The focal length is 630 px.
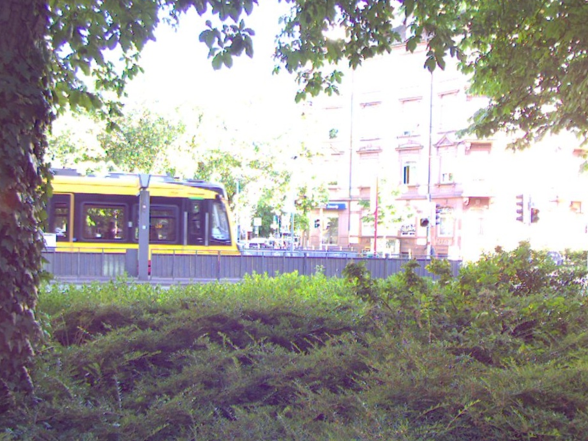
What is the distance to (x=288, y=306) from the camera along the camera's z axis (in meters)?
5.97

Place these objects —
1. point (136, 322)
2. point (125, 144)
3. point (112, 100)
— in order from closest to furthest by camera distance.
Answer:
point (136, 322), point (112, 100), point (125, 144)

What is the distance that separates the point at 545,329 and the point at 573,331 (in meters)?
0.80

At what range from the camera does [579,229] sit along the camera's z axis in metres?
47.9

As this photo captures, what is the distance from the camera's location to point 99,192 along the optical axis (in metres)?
21.0

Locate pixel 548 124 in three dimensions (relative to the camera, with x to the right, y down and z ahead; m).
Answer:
(3.40, -1.23, 8.86)

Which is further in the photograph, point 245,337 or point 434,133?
point 434,133

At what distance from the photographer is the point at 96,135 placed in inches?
1492

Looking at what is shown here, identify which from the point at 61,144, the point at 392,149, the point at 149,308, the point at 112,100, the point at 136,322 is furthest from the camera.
the point at 392,149

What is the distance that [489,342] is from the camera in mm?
4976

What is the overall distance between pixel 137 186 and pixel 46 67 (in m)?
17.7

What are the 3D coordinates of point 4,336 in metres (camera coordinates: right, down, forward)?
(-1.59, 0.61, 3.36)

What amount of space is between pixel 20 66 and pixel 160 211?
18355 millimetres

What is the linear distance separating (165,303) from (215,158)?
3388 centimetres

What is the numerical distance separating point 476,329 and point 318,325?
1329 mm

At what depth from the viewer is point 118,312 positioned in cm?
561

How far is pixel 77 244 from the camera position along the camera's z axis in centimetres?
2068

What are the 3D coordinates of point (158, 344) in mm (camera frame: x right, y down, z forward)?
(-1053, 924, 4824)

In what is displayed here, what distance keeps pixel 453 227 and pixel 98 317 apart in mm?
39155

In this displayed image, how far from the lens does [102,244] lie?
20890 millimetres

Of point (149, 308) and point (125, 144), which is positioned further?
point (125, 144)

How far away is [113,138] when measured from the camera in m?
37.4

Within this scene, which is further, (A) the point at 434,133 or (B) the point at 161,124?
(A) the point at 434,133
